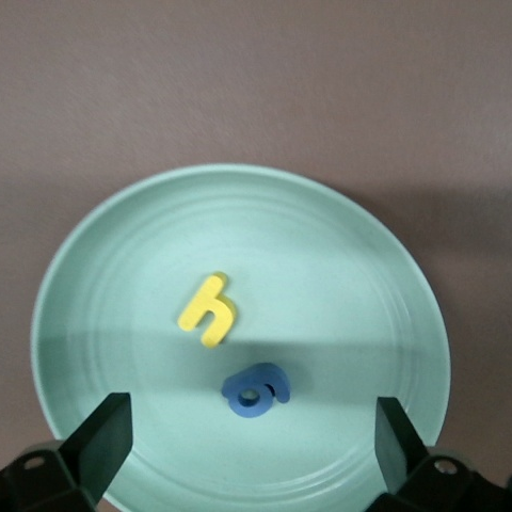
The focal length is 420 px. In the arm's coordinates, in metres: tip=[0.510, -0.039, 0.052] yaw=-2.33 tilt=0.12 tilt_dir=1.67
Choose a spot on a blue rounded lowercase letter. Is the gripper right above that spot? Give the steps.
Blue rounded lowercase letter: pixel (254, 389)
Spot straight below the gripper: (268, 364)
Gap right in the picture ≈ -0.007 m
Gap up in the picture ≈ -0.015 m
Picture right, in the arm's axes = (cos(yaw), sin(yaw)) = (cos(-2.33), sin(-2.33)) = (-0.688, -0.725)
Picture up, in the arm's axes = (-sin(yaw), cos(yaw)) = (0.725, -0.688)
Move = gap right × picture right + gap up × picture up = -0.007 × (-0.688, -0.725) + (-0.015) × (0.725, -0.688) = (-0.006, 0.015) m
Target = tip + move = (0.510, -0.039) + (-0.006, 0.015) = (0.504, -0.024) m
Distance to move = √((-0.006)² + 0.015²) = 0.016 m
Lined up (within 0.02 m)? 0.016 < 0.02, so yes
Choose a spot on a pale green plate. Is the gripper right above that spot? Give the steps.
Pale green plate: pixel (320, 245)
Spot straight below the gripper: (268, 364)
Gap right in the picture ≈ 0.027 m
Gap up in the picture ≈ 0.062 m
Picture right, in the arm's axes = (cos(yaw), sin(yaw)) = (cos(-2.33), sin(-2.33)) = (-0.688, -0.725)
Picture up, in the arm's axes = (-sin(yaw), cos(yaw)) = (0.725, -0.688)
Move = gap right × picture right + gap up × picture up = 0.027 × (-0.688, -0.725) + 0.062 × (0.725, -0.688) = (0.026, -0.062) m
Target = tip + move = (0.510, -0.039) + (0.026, -0.062) = (0.536, -0.101) m
Distance to move = √(0.026² + (-0.062)²) = 0.067 m
Lined up (within 0.02 m)? 0.067 ≥ 0.02, so no
